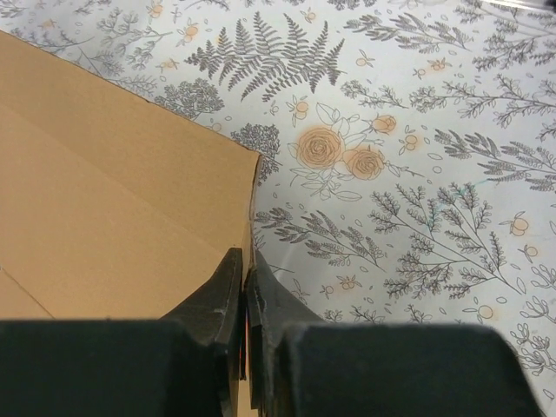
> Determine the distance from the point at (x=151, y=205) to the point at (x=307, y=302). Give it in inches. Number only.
6.0
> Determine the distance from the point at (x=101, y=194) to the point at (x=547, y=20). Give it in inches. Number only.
14.8
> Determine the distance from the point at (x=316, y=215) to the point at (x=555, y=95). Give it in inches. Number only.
8.2
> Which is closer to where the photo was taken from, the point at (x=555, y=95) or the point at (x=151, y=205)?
point at (x=151, y=205)
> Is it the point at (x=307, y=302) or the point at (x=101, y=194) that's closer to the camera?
point at (x=101, y=194)
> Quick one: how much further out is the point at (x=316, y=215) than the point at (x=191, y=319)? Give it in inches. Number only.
9.3
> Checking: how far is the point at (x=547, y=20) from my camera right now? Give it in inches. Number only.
13.0
